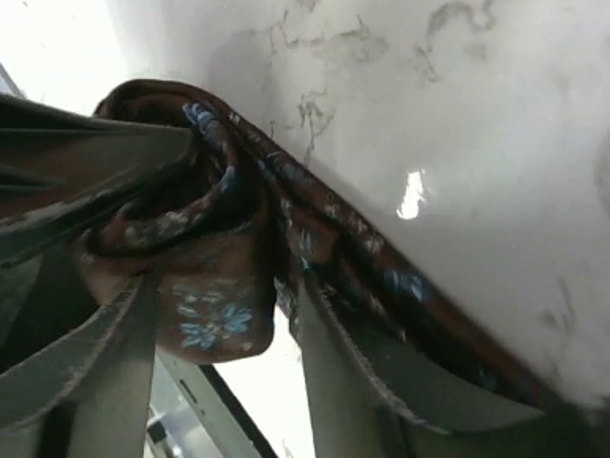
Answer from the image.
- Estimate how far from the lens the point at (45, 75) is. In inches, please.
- 15.0 inches
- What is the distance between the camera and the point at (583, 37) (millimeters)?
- 73 millimeters
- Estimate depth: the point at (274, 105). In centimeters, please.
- 14.3 centimeters
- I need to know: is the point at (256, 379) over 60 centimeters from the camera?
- No
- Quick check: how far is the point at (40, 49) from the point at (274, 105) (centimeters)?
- 26.9 centimeters
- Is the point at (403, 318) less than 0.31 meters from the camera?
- Yes
